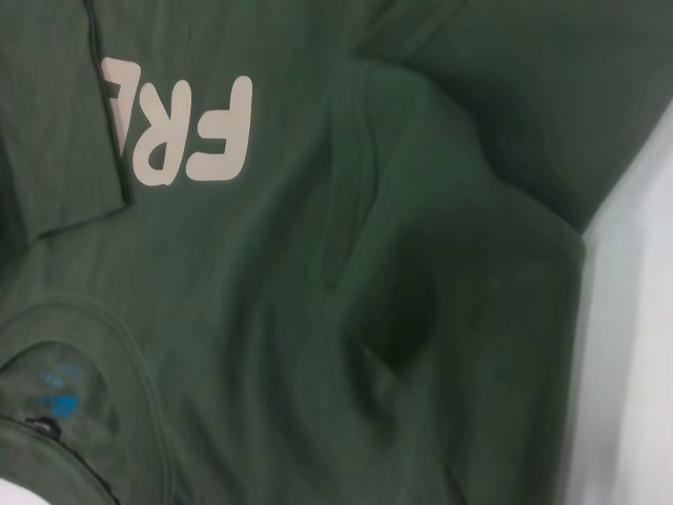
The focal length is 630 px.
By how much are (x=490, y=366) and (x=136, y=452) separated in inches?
6.81

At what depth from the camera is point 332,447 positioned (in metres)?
0.248

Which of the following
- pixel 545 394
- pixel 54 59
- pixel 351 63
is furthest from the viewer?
pixel 54 59

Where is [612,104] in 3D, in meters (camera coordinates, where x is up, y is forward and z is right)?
(0.051, 0.213, 0.090)

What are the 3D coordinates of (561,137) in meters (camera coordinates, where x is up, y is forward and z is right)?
(0.041, 0.220, 0.075)

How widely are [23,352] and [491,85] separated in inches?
10.79

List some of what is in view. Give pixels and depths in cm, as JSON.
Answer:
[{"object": "shirt", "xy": [441, 316], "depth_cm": 23.4}]

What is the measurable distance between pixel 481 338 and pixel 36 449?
9.55 inches

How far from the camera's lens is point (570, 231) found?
215 mm

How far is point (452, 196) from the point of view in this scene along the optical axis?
225 millimetres

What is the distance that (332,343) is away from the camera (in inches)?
9.87

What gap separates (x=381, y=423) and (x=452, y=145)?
106 millimetres

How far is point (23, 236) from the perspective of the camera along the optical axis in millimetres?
356

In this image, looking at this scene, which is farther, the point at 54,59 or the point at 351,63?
the point at 54,59

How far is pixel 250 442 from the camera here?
10.51 inches

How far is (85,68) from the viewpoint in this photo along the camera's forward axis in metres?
0.344

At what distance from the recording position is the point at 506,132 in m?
0.229

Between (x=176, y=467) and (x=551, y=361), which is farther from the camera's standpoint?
(x=176, y=467)
